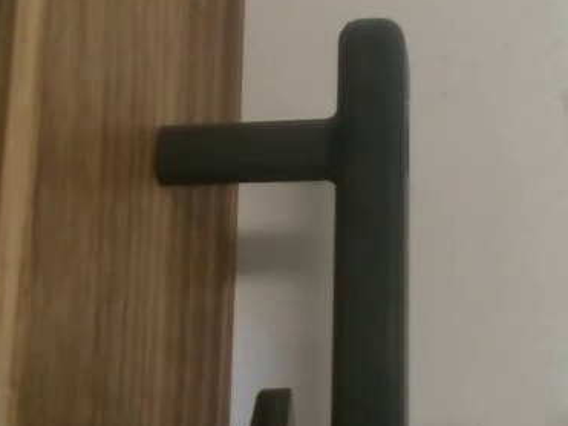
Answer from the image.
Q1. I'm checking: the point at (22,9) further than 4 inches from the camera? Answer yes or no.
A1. Yes

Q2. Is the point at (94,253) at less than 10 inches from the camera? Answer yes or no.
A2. Yes

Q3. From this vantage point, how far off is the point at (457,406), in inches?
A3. Around 9.5 inches

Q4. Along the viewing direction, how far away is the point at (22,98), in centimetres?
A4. Around 15.1 centimetres

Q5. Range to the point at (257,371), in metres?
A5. Around 0.257 metres

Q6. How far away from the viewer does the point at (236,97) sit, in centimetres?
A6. Around 27.0 centimetres

